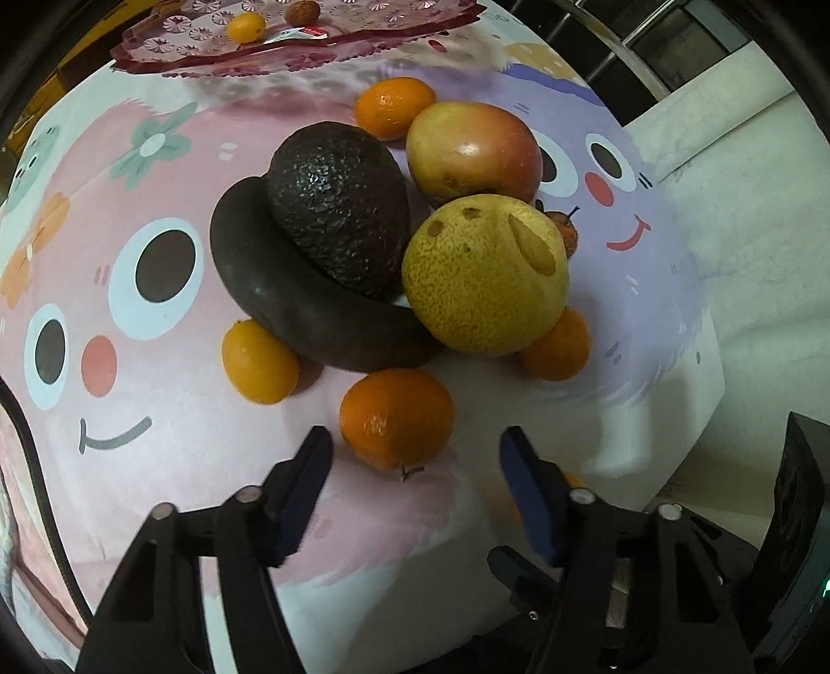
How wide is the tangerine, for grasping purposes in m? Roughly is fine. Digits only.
0.04
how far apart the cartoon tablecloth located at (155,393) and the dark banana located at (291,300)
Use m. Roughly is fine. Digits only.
0.10
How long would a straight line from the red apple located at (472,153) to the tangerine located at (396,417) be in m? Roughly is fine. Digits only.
0.11
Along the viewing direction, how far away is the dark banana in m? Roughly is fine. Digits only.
0.11
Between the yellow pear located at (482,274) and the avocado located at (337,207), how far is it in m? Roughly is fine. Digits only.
0.06
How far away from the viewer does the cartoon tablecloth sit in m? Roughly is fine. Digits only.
0.12
